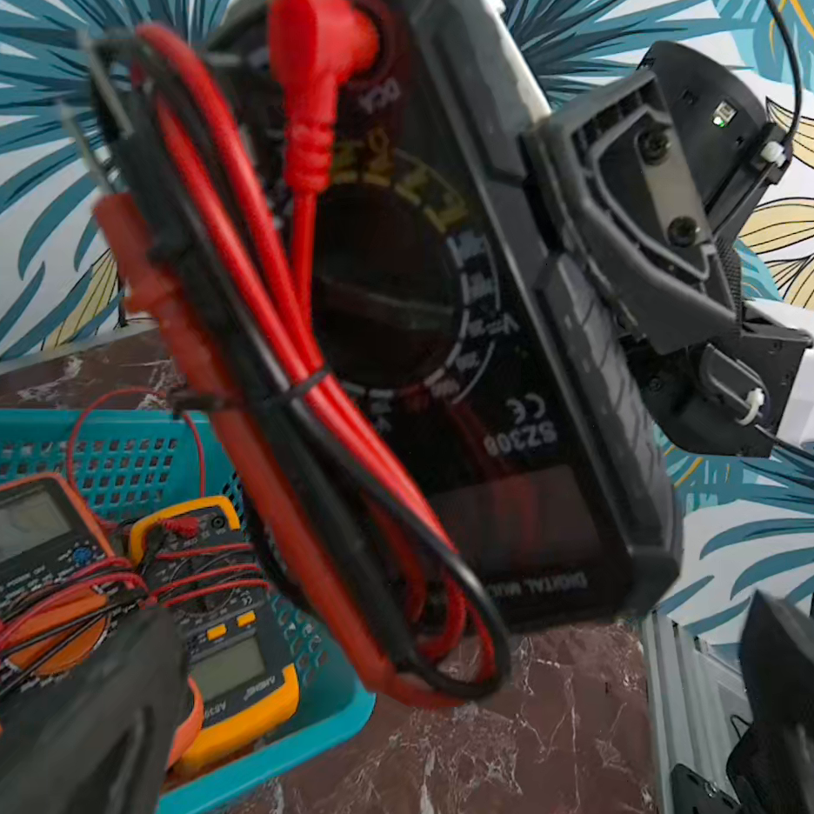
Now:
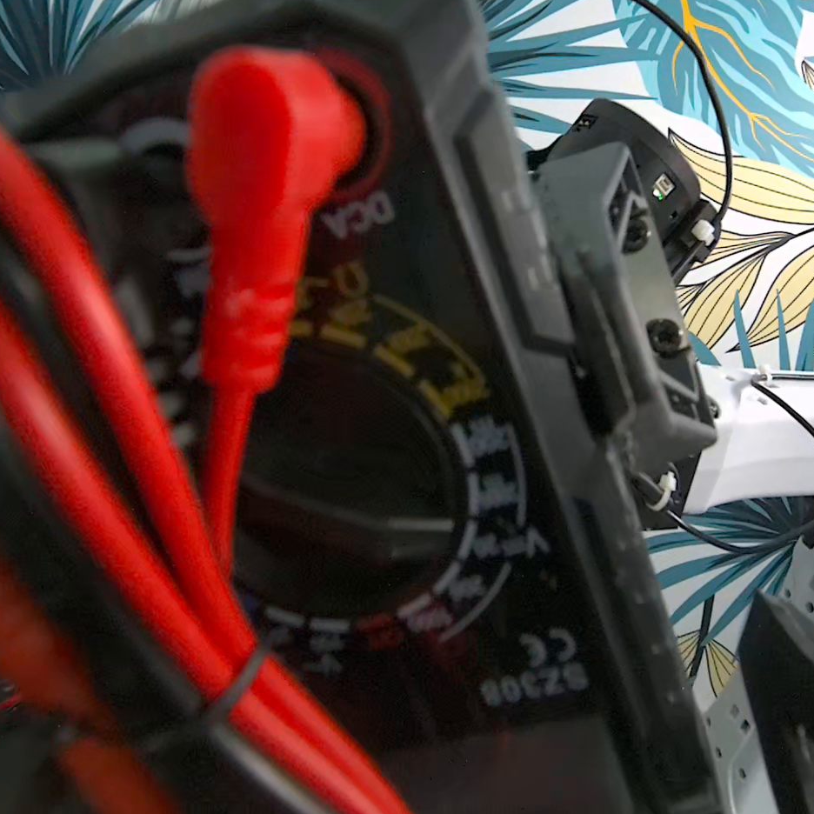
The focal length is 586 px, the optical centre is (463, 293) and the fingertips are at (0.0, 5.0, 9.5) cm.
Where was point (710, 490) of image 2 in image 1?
[804, 421]
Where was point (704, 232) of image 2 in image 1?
[774, 153]
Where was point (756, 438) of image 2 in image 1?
out of view
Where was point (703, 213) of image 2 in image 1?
[771, 135]
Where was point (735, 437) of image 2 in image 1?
out of view
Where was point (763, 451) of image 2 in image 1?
out of view
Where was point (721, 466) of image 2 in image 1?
out of view
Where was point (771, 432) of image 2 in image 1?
out of view
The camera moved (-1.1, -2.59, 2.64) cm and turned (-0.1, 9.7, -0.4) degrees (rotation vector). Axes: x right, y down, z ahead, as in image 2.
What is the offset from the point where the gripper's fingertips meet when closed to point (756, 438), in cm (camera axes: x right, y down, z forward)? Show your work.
In image 1: out of view, so can't triangulate
Depth ≈ 26.9 cm
Right of the camera ≈ 13.5 cm
Down from the camera ≈ 6.2 cm
Offset = (right, down, depth) - fingertips = (13.5, 6.2, 26.9) - (0.0, 5.0, 9.5) = (13.5, 1.2, 17.4) cm
Would closing now pinch that exact spot? no
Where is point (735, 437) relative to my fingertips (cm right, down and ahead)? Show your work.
In image 1: out of view, so can't triangulate
Depth ≈ 26.3 cm
Right of the camera ≈ 12.2 cm
Down from the camera ≈ 6.1 cm
Offset = (right, down, depth) - fingertips = (12.2, 6.1, 26.3) - (0.0, 5.0, 9.5) = (12.2, 1.1, 16.8) cm
Would closing now pinch that exact spot? no
